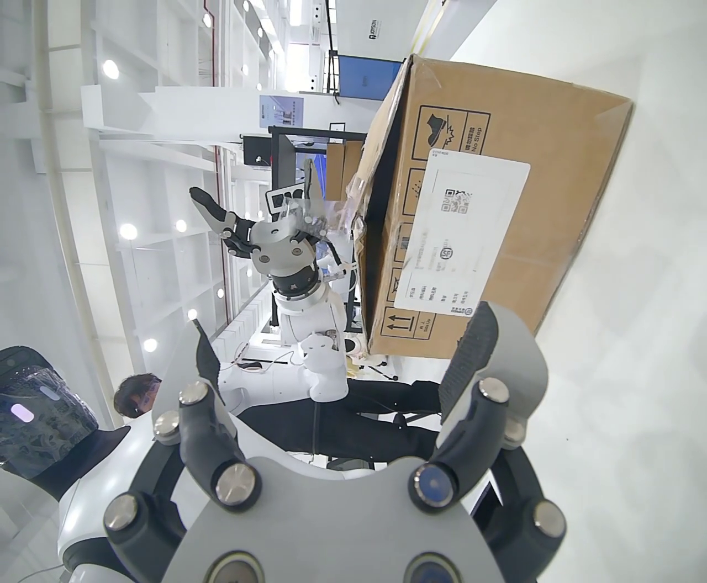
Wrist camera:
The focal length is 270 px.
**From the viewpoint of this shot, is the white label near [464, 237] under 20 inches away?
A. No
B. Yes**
B

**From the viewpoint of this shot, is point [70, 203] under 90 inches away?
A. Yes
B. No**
B

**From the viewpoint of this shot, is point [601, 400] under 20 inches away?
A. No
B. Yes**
B

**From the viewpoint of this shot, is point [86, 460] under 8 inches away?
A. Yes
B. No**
B

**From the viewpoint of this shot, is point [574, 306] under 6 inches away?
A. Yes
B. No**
B

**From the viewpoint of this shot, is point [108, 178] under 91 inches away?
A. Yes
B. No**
B

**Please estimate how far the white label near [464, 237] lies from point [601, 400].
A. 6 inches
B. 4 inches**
A

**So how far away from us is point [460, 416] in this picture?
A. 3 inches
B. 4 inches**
A

